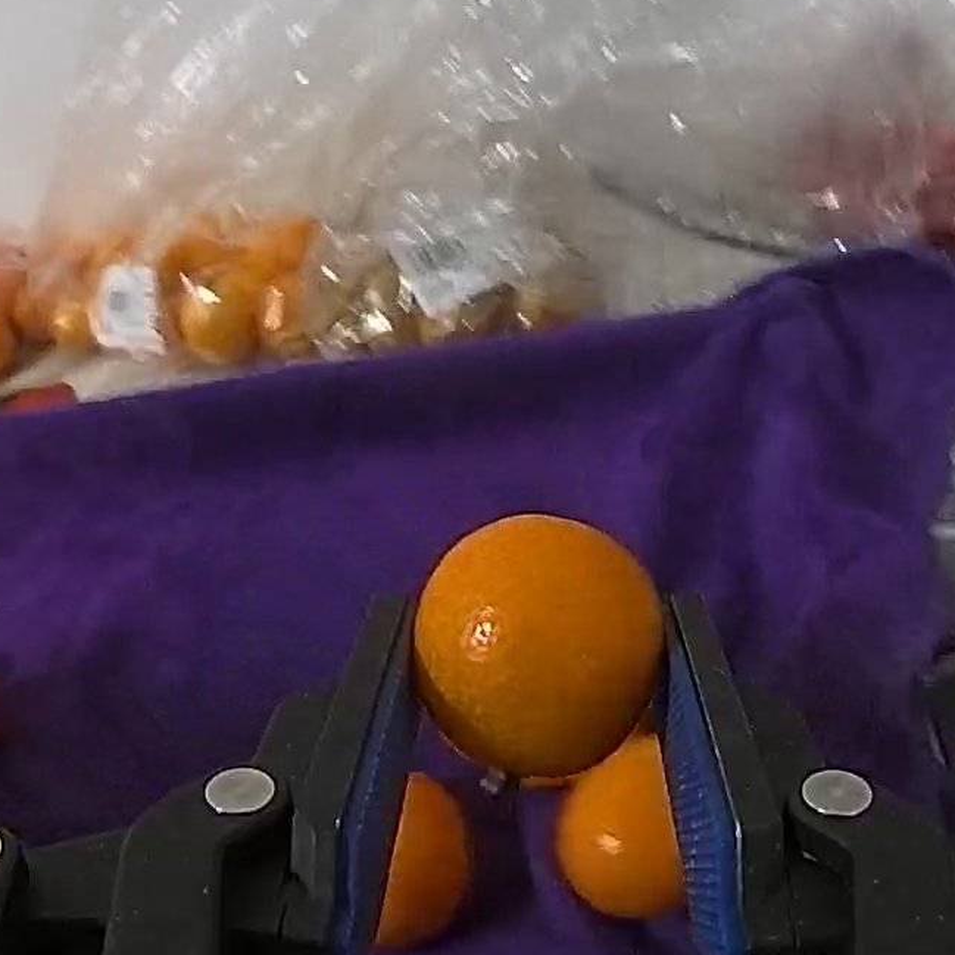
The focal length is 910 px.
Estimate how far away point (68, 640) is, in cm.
24.7
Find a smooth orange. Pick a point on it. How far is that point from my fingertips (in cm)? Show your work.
Where the fingertips would meet: at (547, 642), depth ≈ 12.9 cm
Smooth orange: at (540, 614), depth ≈ 10.3 cm
Ahead = object depth - fingertip depth = 10.3 - 12.9 = -2.6 cm
Right of the fingertips ≈ -0.1 cm
Down from the fingertips ≈ -1.1 cm
Straight-line distance = √(ahead² + right² + down²) = √((-2.6)² + (-0.1)² + (-1.1)²) = 2.8 cm
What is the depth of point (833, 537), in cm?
17.7
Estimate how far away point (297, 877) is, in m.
0.07
